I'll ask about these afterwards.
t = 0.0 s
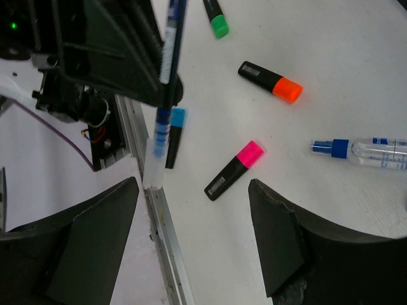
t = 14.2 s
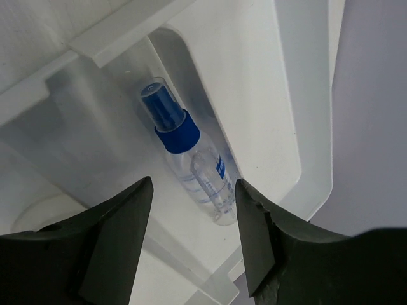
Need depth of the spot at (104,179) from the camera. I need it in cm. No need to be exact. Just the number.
15
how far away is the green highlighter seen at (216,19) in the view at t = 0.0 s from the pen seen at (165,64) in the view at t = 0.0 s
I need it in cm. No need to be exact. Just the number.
34
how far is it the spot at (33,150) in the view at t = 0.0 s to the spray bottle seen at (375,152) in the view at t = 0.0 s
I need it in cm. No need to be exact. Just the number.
79
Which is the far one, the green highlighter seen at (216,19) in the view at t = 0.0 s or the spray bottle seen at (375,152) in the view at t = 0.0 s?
green highlighter
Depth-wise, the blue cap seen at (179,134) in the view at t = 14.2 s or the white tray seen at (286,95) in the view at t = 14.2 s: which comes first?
blue cap
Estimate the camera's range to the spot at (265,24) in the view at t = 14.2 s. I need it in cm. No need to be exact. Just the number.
17
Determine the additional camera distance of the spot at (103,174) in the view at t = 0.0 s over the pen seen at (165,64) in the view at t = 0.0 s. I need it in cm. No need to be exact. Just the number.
38
